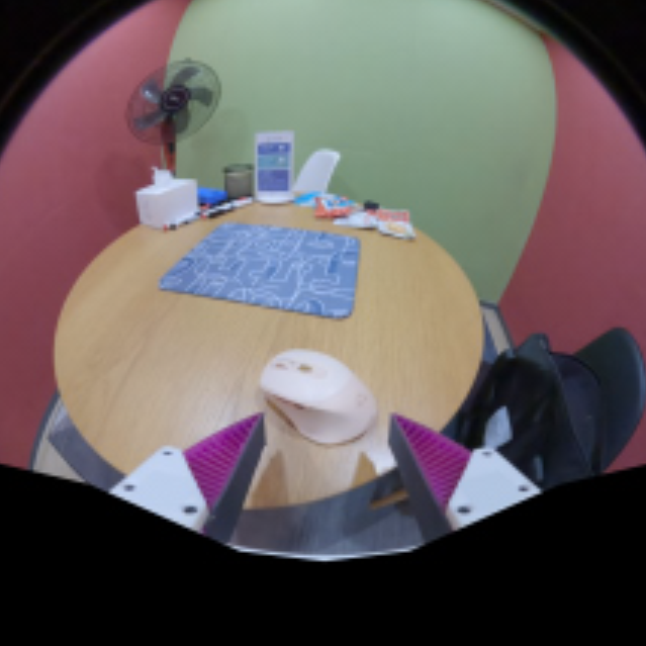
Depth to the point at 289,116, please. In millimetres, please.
The point at 289,116 sits about 1059 millimetres away.

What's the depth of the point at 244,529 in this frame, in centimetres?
63.6 centimetres from the camera.

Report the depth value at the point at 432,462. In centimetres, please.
Around 10.0 centimetres.

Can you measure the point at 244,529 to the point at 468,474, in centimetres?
The distance is about 88.8 centimetres.

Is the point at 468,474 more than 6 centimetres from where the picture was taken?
Yes

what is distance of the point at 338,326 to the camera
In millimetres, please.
About 327 millimetres from the camera.

